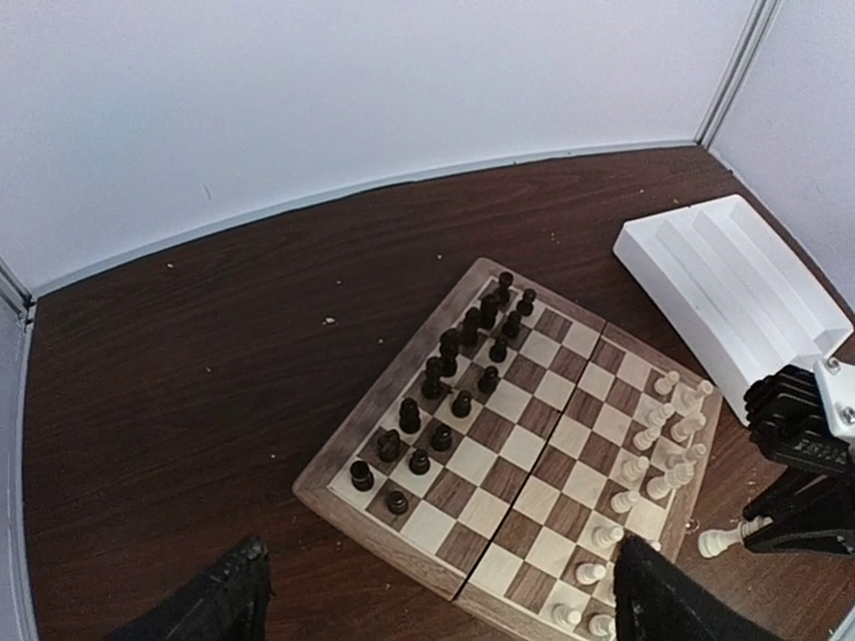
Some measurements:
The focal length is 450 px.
In a straight line, how far is the small cream pawn at (x=665, y=383) from the fingertips, in millimeters?
Roughly 347 millimeters.
From the fingertips, how far forward (along the gripper axis) is the board at (x=505, y=506), in millimeters?
Approx. 172 millimeters.
how far left-right is the board at (x=505, y=506) relative to the hand
(in millimeters)
46 millimeters right.
